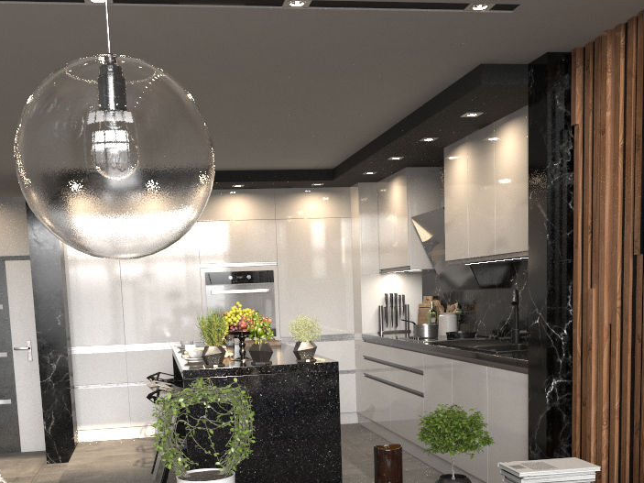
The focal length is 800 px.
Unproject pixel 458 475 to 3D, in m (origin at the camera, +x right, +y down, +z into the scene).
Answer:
(0.54, 0.91, 3.07)

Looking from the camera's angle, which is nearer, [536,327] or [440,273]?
[536,327]

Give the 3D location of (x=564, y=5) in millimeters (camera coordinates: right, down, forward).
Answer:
(963, -913, 3486)

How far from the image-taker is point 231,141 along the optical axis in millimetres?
5963

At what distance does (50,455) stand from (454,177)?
4.21 metres

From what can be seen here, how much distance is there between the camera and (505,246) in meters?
5.01

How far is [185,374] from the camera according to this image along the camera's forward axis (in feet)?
14.5

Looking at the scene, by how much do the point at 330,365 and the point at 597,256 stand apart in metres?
1.58

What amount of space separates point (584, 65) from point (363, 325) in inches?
157

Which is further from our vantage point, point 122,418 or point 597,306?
point 122,418

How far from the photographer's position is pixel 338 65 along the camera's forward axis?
4.16 meters

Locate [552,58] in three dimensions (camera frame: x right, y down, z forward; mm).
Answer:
(1098, -850, 4128)

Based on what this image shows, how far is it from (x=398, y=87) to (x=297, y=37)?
1.10m

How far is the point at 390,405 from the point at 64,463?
296 centimetres

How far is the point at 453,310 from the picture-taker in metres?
6.77

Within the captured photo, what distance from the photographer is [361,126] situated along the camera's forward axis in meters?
5.67

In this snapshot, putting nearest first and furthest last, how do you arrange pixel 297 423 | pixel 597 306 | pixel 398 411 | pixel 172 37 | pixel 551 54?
pixel 172 37, pixel 597 306, pixel 551 54, pixel 297 423, pixel 398 411

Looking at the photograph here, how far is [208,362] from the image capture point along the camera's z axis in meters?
4.59

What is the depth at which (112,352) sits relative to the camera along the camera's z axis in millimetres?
7387

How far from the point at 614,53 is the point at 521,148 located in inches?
42.0

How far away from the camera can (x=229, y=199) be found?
7723 mm

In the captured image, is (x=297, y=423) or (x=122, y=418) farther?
(x=122, y=418)

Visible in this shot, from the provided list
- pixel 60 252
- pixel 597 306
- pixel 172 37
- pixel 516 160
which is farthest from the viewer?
pixel 60 252
